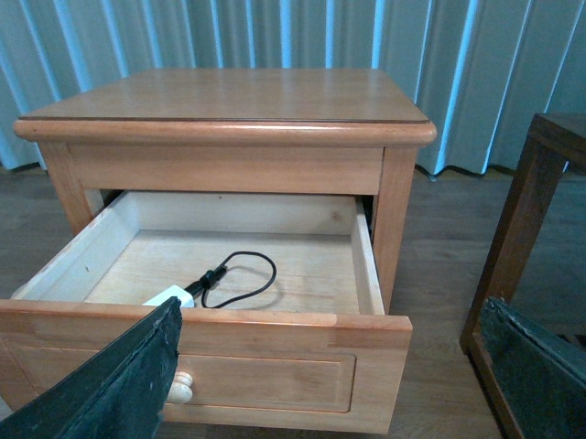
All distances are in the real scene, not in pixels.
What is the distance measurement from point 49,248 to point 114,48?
70.1cm

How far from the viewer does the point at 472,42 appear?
3.883 ft

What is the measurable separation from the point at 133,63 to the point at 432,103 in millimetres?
1072

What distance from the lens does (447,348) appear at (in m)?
0.733

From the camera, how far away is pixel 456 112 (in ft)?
4.342

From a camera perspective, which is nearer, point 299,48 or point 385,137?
point 385,137

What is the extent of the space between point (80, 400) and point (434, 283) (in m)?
0.933

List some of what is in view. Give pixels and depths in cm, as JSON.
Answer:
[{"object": "knob", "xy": [184, 389], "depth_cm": 29.5}]

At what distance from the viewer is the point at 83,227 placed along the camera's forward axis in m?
0.494

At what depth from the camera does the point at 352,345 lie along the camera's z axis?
0.277 m

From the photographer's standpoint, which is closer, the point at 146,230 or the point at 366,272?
the point at 366,272

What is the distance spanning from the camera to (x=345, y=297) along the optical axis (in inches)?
17.25

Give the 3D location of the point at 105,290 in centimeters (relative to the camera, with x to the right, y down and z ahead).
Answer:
(-23.6, 8.4, 45.5)

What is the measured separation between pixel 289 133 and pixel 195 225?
9.44 inches

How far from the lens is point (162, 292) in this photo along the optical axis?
454 mm

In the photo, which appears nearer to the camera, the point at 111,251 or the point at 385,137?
the point at 385,137

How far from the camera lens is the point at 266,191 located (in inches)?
17.55

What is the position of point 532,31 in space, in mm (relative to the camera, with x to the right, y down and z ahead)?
(762, -615, 1152)
